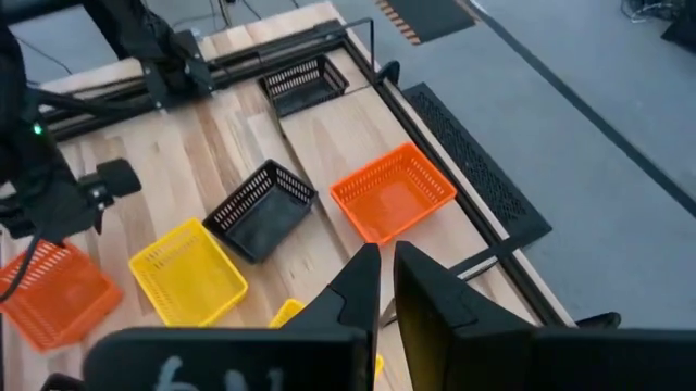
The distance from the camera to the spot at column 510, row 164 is 66.4 in.
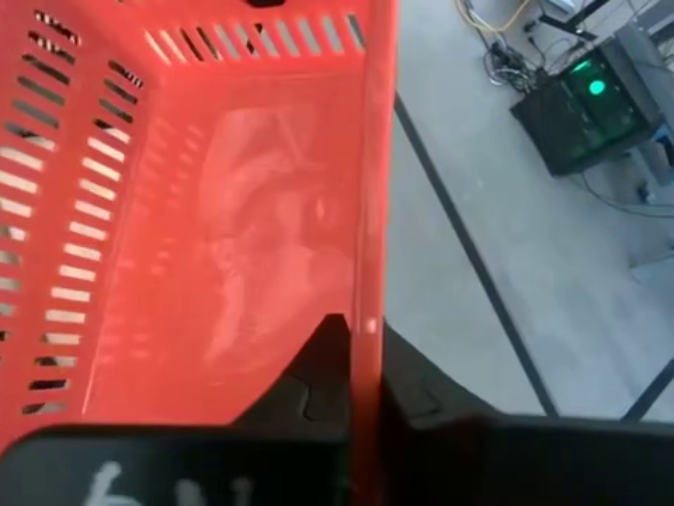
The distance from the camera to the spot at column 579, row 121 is 95.3 in.
